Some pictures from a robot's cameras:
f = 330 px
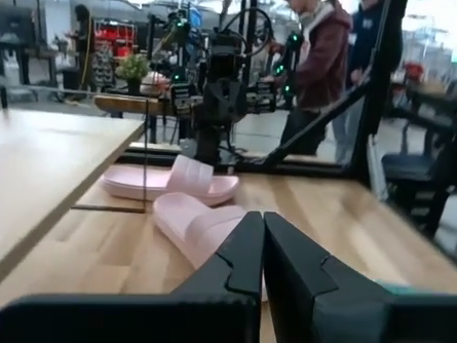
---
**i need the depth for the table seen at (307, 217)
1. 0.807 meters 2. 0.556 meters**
2.

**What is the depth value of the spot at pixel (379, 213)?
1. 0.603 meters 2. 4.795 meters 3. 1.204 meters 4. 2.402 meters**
1.

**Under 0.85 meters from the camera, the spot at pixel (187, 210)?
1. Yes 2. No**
1.

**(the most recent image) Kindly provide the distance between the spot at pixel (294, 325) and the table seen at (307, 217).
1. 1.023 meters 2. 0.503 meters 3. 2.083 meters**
2.

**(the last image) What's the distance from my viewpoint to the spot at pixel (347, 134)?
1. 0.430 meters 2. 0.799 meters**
2.

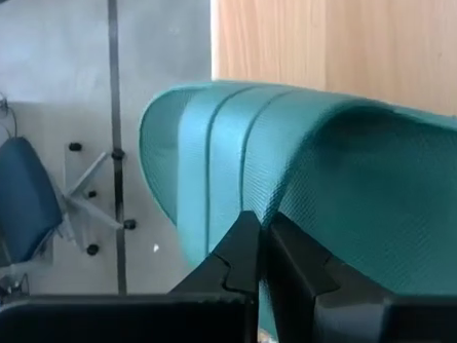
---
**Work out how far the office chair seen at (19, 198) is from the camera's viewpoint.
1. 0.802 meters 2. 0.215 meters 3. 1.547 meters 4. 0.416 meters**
3.

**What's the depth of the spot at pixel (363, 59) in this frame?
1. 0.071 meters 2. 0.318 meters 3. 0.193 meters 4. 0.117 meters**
3.

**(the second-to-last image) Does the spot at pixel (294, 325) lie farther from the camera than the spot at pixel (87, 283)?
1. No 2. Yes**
1.

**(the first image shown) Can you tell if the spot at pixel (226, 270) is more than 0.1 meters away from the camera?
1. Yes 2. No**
2.

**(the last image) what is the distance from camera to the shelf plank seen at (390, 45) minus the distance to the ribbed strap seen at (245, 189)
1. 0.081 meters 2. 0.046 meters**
1.

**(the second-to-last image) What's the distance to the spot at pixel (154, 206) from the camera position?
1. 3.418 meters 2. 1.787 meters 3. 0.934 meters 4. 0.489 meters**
4.

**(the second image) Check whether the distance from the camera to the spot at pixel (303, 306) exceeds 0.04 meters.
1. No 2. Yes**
2.

